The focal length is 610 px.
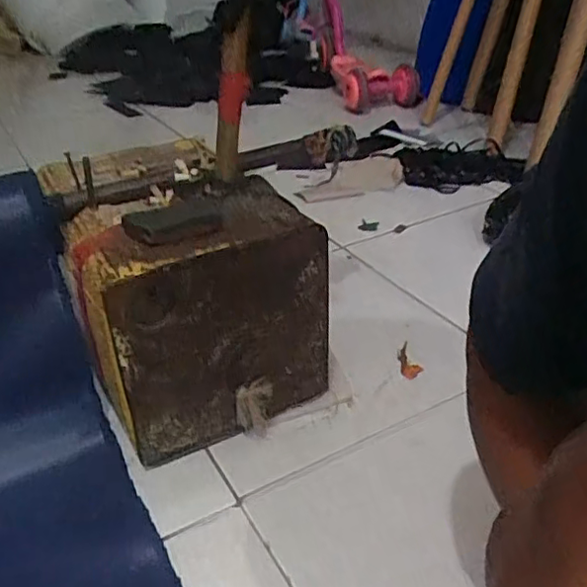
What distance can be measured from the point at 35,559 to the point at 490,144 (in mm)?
1257

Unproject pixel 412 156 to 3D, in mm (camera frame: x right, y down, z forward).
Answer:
(294, -338, 1505)

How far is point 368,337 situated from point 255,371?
0.824ft

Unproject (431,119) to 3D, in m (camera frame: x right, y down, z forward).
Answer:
(0.387, -0.490, 1.713)

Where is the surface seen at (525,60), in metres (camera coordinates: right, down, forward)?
(0.523, -0.525, 1.376)

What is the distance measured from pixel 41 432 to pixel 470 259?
2.654 feet

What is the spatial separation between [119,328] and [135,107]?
1361mm

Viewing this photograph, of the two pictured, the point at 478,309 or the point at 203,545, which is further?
the point at 203,545

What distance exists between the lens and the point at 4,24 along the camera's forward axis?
2.031 m

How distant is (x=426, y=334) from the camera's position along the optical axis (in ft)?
2.870

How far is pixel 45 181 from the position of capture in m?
0.747

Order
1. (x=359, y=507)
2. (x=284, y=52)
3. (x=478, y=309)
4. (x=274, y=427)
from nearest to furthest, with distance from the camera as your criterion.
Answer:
(x=478, y=309) → (x=359, y=507) → (x=274, y=427) → (x=284, y=52)

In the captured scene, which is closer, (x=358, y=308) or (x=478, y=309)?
(x=478, y=309)

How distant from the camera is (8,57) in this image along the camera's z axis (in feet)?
7.594

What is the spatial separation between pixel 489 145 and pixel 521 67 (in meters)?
0.180

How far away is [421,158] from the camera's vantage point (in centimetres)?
149.8

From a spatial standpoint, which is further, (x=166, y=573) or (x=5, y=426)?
(x=5, y=426)

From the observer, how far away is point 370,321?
0.899 m

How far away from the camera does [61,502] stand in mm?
606

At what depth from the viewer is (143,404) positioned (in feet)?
2.027

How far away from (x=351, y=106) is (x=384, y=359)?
131.3 centimetres

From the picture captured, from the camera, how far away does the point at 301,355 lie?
0.686m

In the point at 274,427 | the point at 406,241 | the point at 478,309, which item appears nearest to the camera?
the point at 478,309
